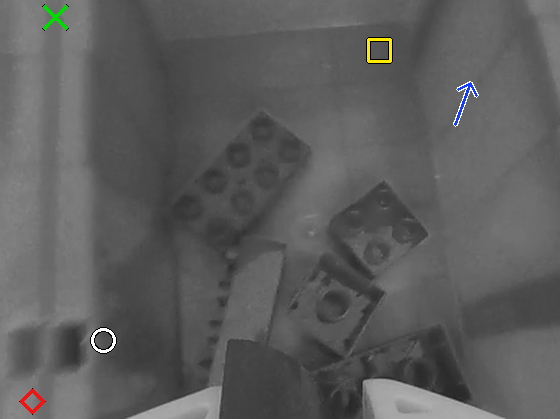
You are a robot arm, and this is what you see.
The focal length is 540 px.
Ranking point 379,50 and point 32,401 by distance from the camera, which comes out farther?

Point 379,50

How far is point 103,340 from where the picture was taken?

Approximately 0.144 m

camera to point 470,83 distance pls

Approximately 0.210 m

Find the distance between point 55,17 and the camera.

Approximately 0.162 m

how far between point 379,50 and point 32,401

Approximately 0.226 m

